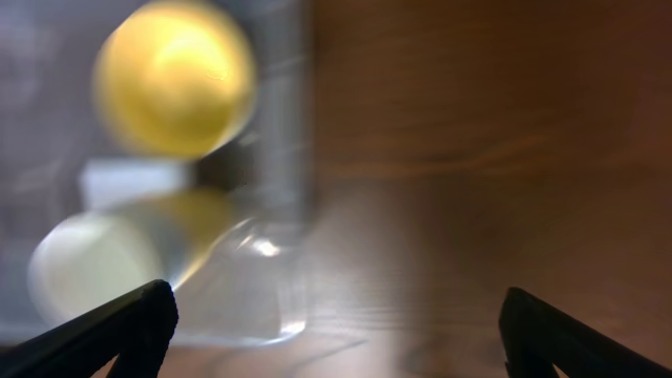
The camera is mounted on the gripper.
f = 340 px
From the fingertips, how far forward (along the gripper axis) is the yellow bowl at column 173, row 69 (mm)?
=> 224 mm
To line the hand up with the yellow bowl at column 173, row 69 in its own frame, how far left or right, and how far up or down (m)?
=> Left: 0.134 m, up: 0.043 m
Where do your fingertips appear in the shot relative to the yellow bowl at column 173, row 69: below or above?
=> Below
